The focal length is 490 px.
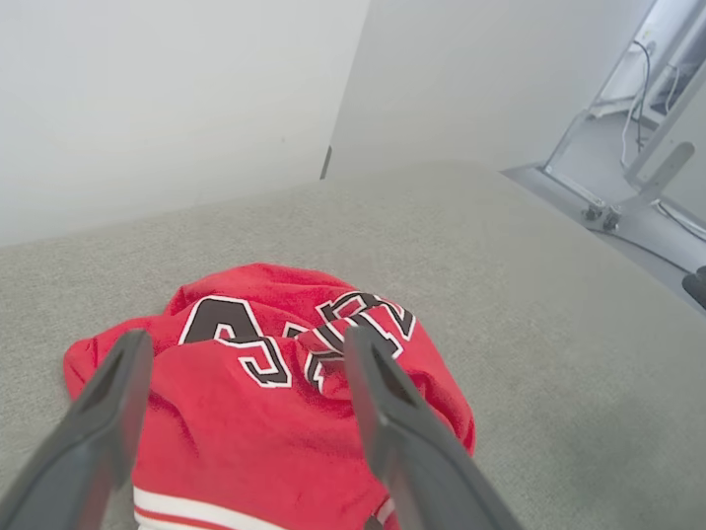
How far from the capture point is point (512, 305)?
1.668ft

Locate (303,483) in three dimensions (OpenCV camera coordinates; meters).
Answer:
(-0.024, 0.104, 0.232)

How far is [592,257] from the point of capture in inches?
24.84

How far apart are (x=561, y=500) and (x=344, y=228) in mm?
299

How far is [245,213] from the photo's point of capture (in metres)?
0.502

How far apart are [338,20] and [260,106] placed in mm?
161

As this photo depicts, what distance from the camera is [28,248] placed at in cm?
38.0

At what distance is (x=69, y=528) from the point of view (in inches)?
2.23

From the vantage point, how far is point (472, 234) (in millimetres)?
588

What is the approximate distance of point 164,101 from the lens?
563 mm

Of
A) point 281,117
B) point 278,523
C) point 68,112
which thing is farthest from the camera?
point 281,117

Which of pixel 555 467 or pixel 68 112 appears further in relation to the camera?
pixel 68 112

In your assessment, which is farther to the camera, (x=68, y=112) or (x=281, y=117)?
(x=281, y=117)

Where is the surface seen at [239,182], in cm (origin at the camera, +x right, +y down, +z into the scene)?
(-17.6, -13.1, 74.1)

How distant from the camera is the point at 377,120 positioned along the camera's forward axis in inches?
37.95

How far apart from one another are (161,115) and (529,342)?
48.0 centimetres

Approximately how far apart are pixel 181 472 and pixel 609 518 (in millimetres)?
309

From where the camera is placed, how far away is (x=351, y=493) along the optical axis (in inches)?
9.22

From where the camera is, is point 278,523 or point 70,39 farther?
point 70,39

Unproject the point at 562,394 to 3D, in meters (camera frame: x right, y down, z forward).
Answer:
(0.172, 0.108, 0.441)

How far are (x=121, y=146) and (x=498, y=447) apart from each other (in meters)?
0.510

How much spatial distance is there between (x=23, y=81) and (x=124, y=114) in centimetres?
12.1

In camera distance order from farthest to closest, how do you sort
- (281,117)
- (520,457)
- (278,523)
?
(281,117), (520,457), (278,523)
